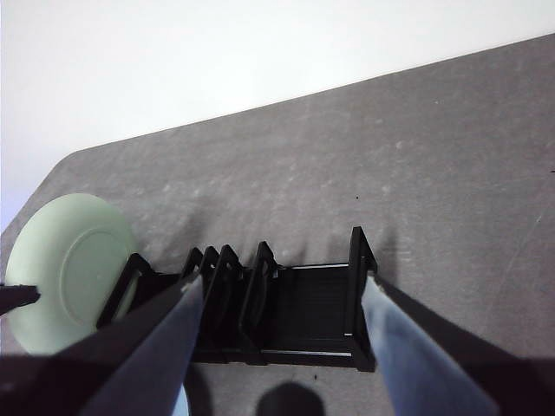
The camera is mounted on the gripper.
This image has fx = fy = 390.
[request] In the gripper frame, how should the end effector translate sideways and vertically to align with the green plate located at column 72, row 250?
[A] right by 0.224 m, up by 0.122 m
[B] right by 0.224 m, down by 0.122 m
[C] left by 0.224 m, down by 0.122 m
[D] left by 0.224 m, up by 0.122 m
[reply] C
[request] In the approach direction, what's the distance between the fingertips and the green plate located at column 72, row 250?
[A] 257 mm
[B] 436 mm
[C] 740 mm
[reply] A
